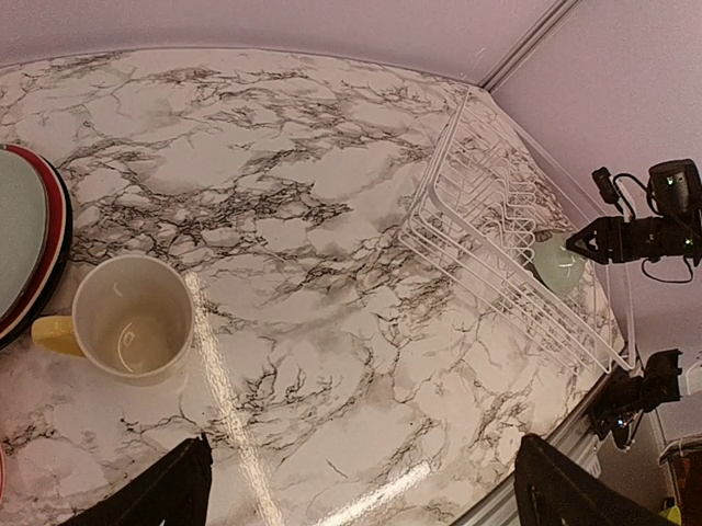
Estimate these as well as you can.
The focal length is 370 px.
Does the upright yellow mug @ x=129, y=318 appear on the right-hand side relative to the gripper?
no
Robot, how far forward along the approach axis is the upright yellow mug @ x=129, y=318 from your fingertips, in centimeters? Round it. Just the number.
16
